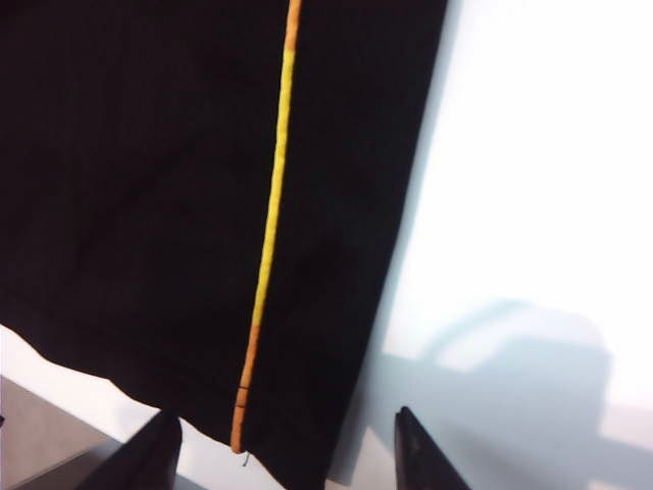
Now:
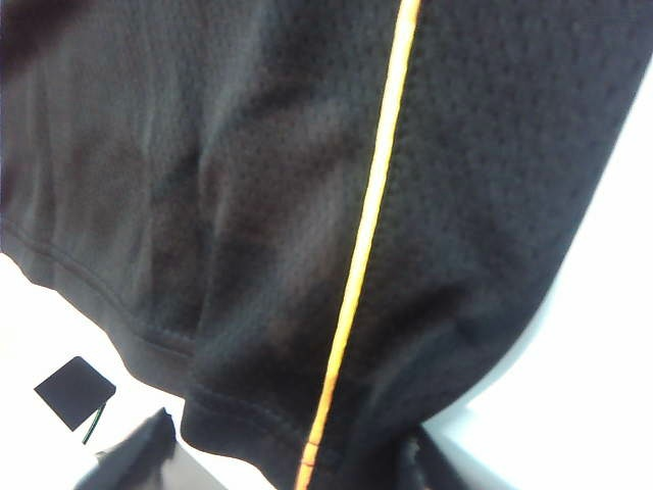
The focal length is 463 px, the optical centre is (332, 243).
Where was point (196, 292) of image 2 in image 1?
[134, 274]
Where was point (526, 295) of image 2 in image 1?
[393, 234]
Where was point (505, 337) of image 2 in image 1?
[381, 266]
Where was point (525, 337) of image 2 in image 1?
[394, 264]
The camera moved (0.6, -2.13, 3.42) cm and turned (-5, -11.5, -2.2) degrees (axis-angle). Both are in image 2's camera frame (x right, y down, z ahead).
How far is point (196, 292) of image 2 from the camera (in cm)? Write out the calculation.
Match in image 1: (134, 274)
Lens distortion: small
Corrected for the turn = (134, 274) rotated by (5, 11.5, 2.2) degrees = (237, 227)
Parallax in y = 227 − 292 = -65 px
Pixels from centre = 227 − 243 = -16 px
Depth = (focal length × move down − pixels from centre × move ahead) ÷ parallax = (463 × (-2.13) − (-16) × 3.42) ÷ (-65) = (-986.19 − (-54.72)) ÷ (-65) = -931.47 ÷ (-65) = 14.3 cm
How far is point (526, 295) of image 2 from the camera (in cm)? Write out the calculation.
Match in image 1: (393, 234)
Lens distortion: small
Corrected for the turn = (393, 234) rotated by (5, 11.5, 2.2) degrees = (493, 196)
Parallax in y = 196 − 295 = -99 px
Pixels from centre = 196 − 243 = -47 px
Depth = (focal length × move down − pixels from centre × move ahead) ÷ parallax = (463 × (-2.13) − (-47) × 3.42) ÷ (-99) = (-986.19 − (-160.74)) ÷ (-99) = -825.45 ÷ (-99) = 8.3 cm
